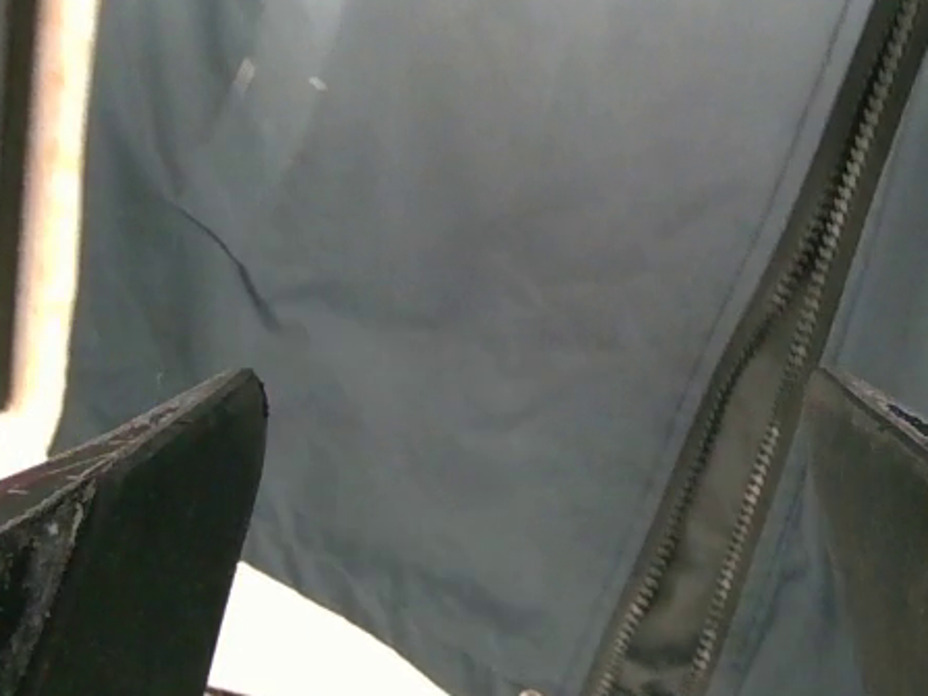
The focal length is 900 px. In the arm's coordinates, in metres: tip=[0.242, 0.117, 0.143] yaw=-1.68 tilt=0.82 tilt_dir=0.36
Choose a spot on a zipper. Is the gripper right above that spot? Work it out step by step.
Zipper: at (841, 210)
Spot straight below the gripper: (728, 270)
Error right in the picture ≈ 0.031 m
Error up in the picture ≈ 0.020 m
Picture right, in the arm's axes = (cos(yaw), sin(yaw)) = (cos(-1.68), sin(-1.68)) = (-0.109, -0.994)
Picture up, in the arm's axes = (-sin(yaw), cos(yaw)) = (0.994, -0.109)
Move = error right × picture right + error up × picture up = 0.031 × (-0.109, -0.994) + 0.020 × (0.994, -0.109) = (0.017, -0.033) m
Goal = tip + move = (0.242, 0.117) + (0.017, -0.033) = (0.259, 0.084) m
Length of the move = √(0.017² + (-0.033)²) = 0.037 m
Lined up (within 0.02 m)? 0.037 ≥ 0.02, so no
